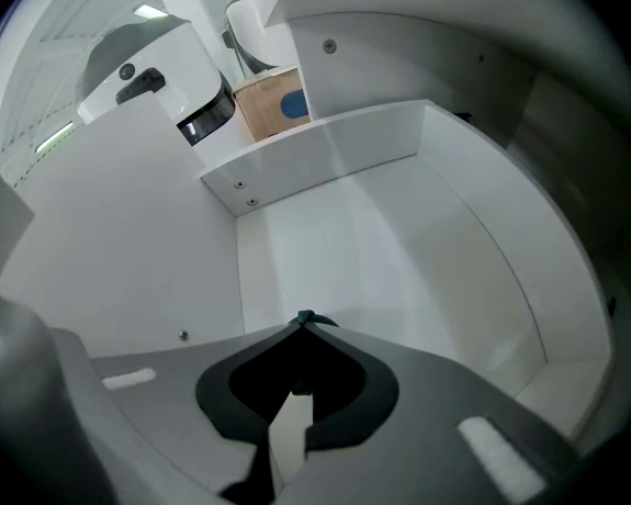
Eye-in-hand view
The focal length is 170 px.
pixel of the smooth white drawer:
(396, 242)
distance camera to the spot at (282, 149) (centimeters):
15.9
Euclidean the spot at (314, 91)–the spot at (367, 254) (centimeters):
17.9
